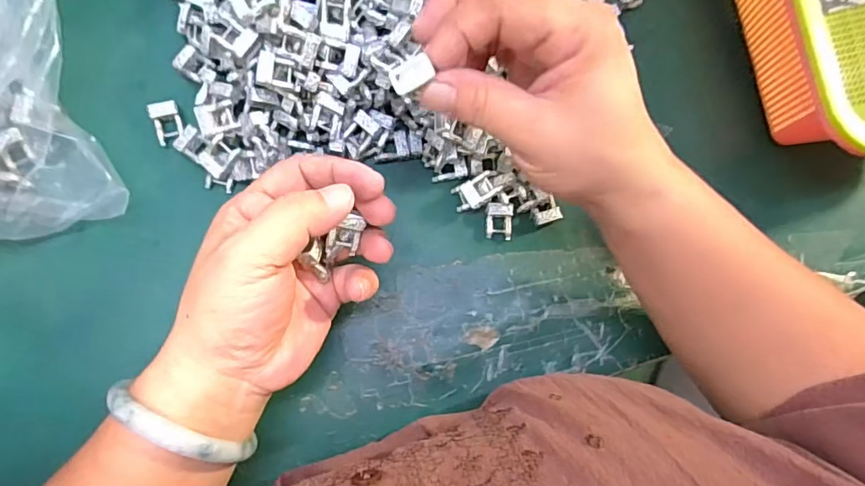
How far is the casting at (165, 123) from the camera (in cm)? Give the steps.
Opposite edges: (151, 103), (167, 146)
Real size ~ 2.7 cm
Apparent size = sqrt((167 - 151)**2 + (146 - 103)**2) = 46 px
Focal length ~ 520 px
Distance from the camera = focal length * real size / apparent size = 520 * 2.7 / 46 = 30.5 cm
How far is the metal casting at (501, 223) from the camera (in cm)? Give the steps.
Opposite edges: (505, 202), (505, 240)
Real size ~ 2.3 cm
Apparent size = 240 - 202 = 38 px
Distance from the camera = focal length * real size / apparent size = 520 * 2.3 / 38 = 31.5 cm
